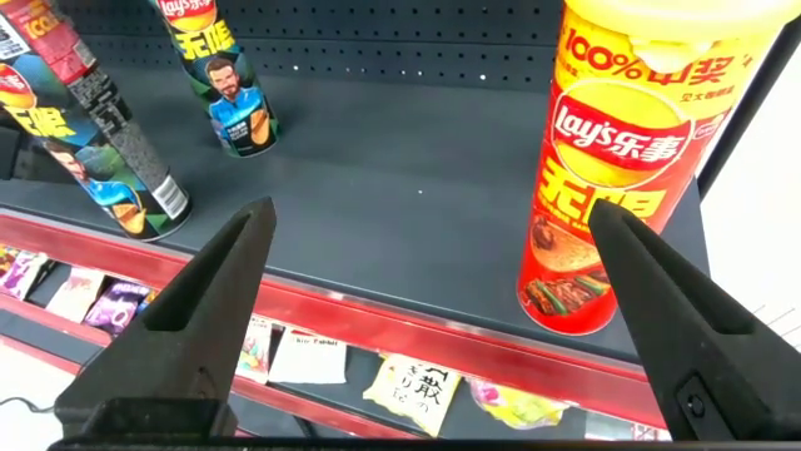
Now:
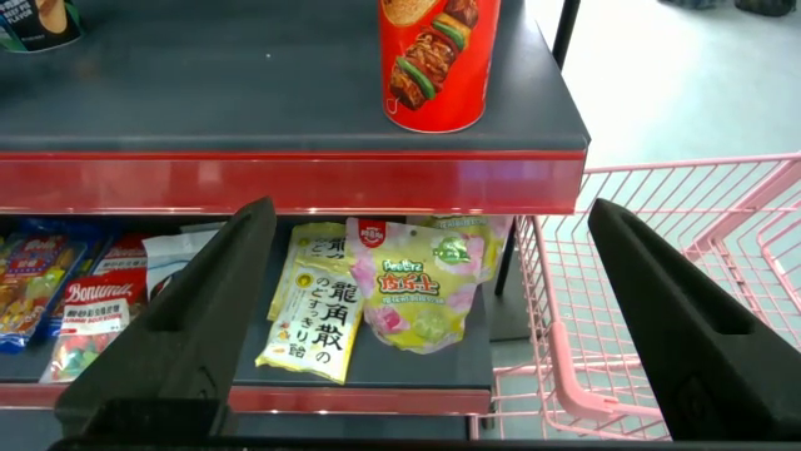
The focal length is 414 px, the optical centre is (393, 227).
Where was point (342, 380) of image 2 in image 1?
[435, 432]
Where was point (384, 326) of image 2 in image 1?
[482, 397]
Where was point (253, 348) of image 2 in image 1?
[362, 383]
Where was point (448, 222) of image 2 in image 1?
hidden
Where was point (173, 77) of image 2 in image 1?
[341, 206]
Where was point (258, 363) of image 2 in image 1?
[365, 397]
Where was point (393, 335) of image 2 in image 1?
[489, 406]
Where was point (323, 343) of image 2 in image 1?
[424, 394]
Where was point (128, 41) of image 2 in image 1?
[309, 151]
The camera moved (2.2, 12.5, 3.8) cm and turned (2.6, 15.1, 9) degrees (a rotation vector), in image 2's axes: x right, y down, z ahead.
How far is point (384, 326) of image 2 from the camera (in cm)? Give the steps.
In image 1: (482, 397)
Lens distortion: small
Without the rotation = (482, 397) rotated by (-2.6, -15.1, -9) degrees = (399, 407)
Parallax in y = 407 − 326 = 81 px
Pixels from centre = 407 − 227 = 180 px
Depth = (focal length × move down − pixels from centre × move ahead) / parallax = (414 × 12.5 − 180 × 3.8) / 81 = (5175 − 684) / 81 = 4491 / 81 = 55.4 cm
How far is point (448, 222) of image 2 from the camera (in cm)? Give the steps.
In image 1: hidden, so can't triangulate
Depth by eye ≈ 49.3 cm
